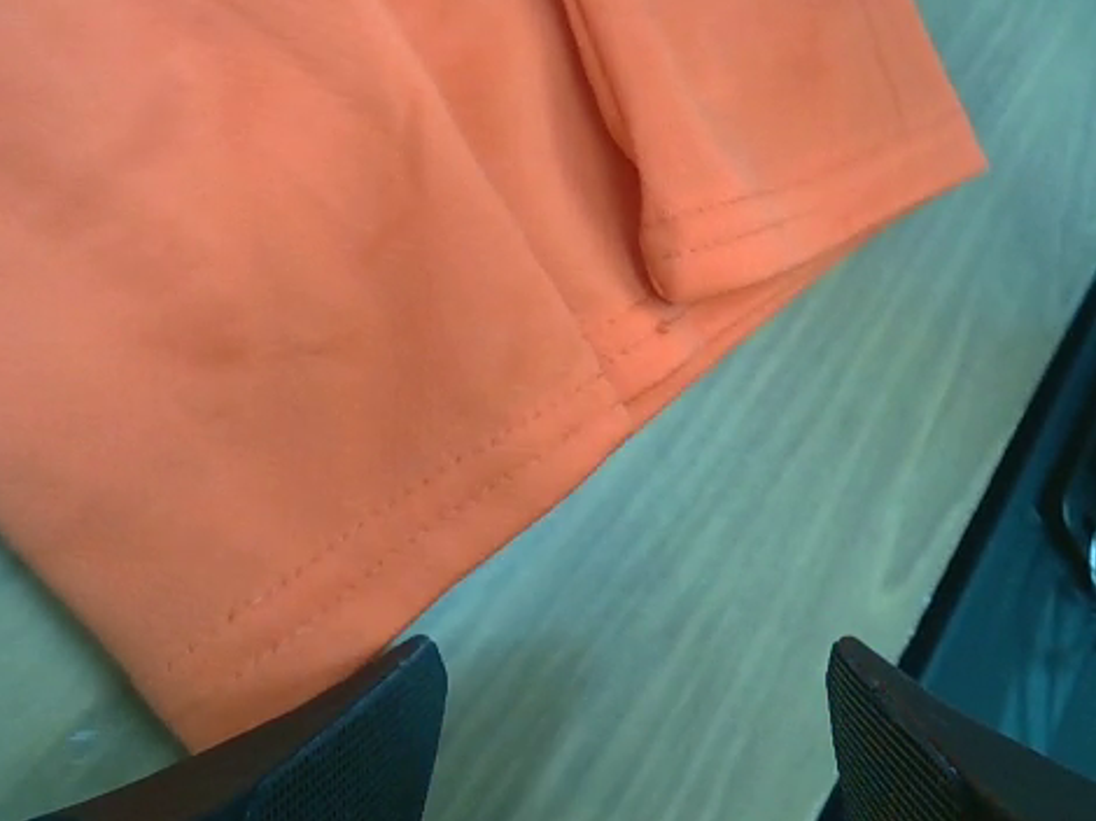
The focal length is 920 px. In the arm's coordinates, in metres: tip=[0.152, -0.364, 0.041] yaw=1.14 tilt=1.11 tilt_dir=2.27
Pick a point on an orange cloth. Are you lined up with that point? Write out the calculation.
Orange cloth: pixel (313, 264)
Going straight down, the gripper lands at: (537, 651)
Gap right in the picture: about -0.045 m
Gap up in the picture: about 0.062 m
Picture right, in the arm's axes = (cos(yaw), sin(yaw)) = (cos(1.14), sin(1.14)) = (0.418, 0.909)
Picture up, in the arm's axes = (-sin(yaw), cos(yaw)) = (-0.909, 0.418)
Move = gap right * picture right + gap up * picture up = -0.045 * (0.418, 0.909) + 0.062 * (-0.909, 0.418) = (-0.075, -0.015) m
Goal = tip + move = (0.152, -0.364) + (-0.075, -0.015) = (0.077, -0.379) m
Length of the move = sqrt((-0.075)^2 + (-0.015)^2) = 0.076 m
Lined up (within 0.02 m)? 0.076 >= 0.02, so no
